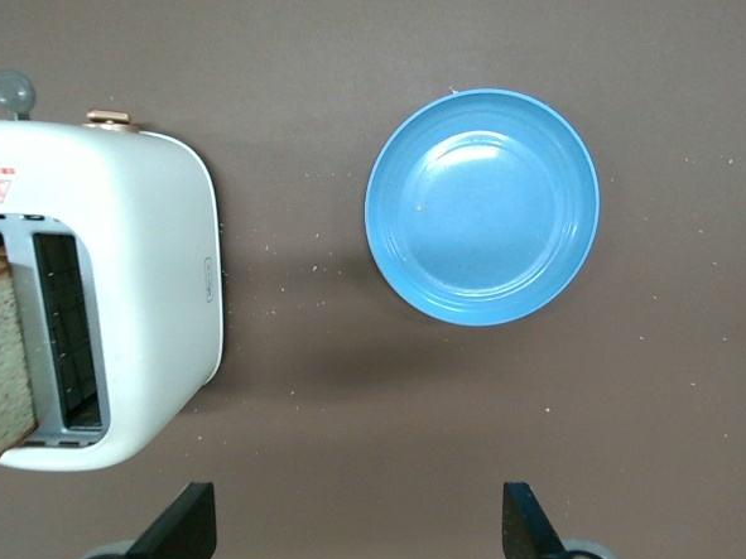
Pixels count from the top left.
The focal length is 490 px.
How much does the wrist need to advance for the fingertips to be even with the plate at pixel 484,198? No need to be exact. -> About 28 centimetres.
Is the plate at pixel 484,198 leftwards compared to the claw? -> No.
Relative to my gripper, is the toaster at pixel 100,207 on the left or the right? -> Left.
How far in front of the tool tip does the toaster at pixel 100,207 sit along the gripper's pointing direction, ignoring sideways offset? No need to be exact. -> About 12 centimetres.
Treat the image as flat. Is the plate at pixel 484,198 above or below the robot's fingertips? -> Above.
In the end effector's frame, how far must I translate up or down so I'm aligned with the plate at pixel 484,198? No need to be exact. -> Up: 13 centimetres.
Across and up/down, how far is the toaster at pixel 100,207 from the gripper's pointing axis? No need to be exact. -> Left: 16 centimetres; up: 11 centimetres.
